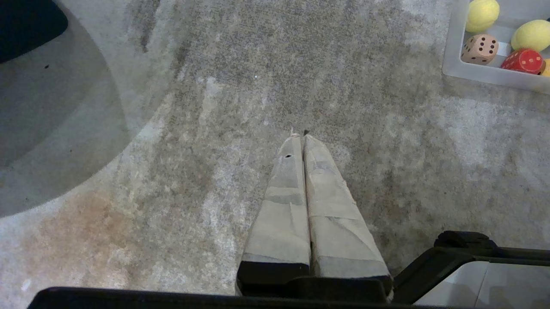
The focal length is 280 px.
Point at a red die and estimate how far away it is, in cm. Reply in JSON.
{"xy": [522, 61], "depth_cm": 54.8}
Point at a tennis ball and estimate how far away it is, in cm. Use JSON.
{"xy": [482, 15], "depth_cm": 55.5}
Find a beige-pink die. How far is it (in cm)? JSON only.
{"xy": [480, 49], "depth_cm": 55.9}
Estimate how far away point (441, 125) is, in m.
0.598
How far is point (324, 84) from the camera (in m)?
0.613
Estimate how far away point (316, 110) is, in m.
0.609
